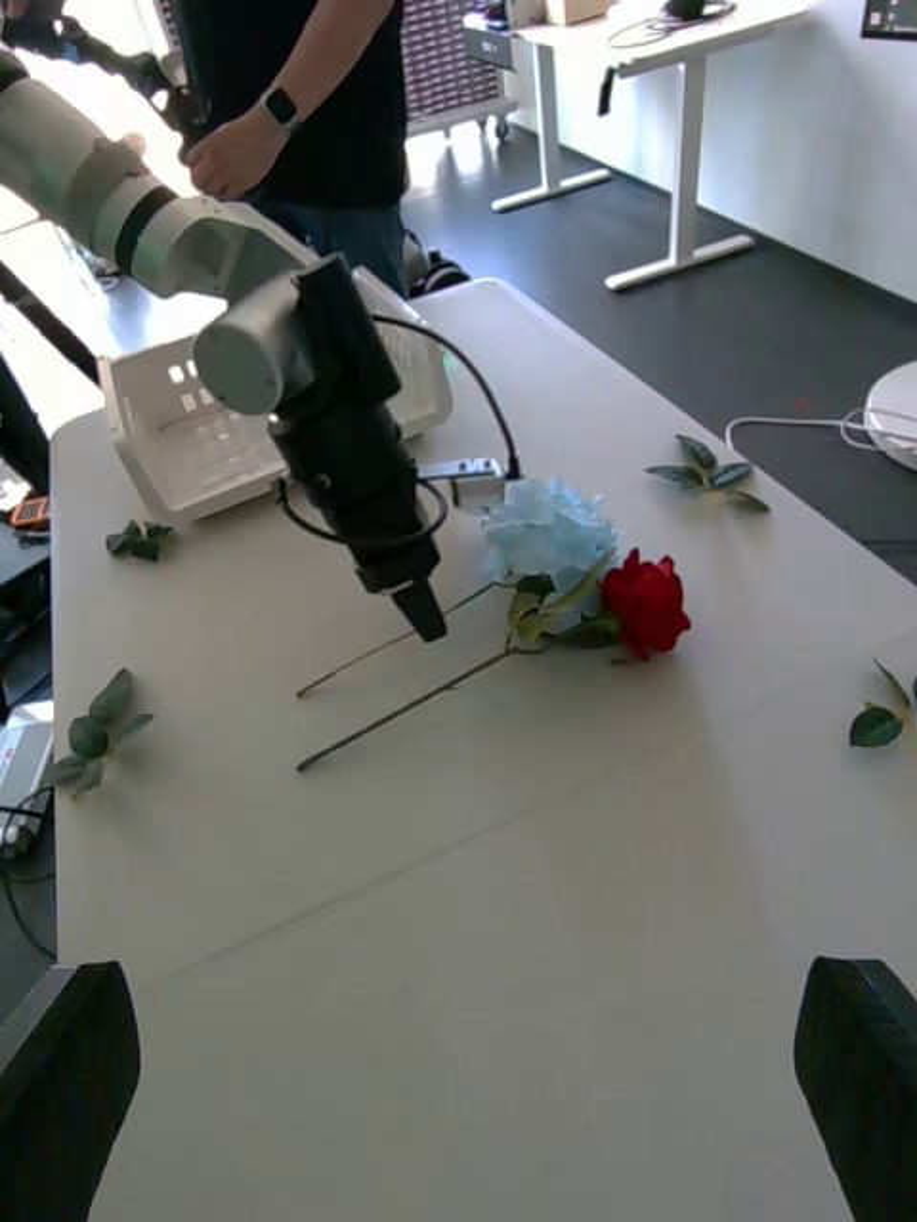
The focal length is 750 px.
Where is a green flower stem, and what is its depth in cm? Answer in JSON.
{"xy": [495, 659], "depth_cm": 64.7}
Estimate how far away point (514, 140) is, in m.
4.26
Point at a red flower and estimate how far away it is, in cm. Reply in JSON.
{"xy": [650, 608], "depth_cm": 58.6}
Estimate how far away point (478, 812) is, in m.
0.55
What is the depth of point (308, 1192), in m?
0.41
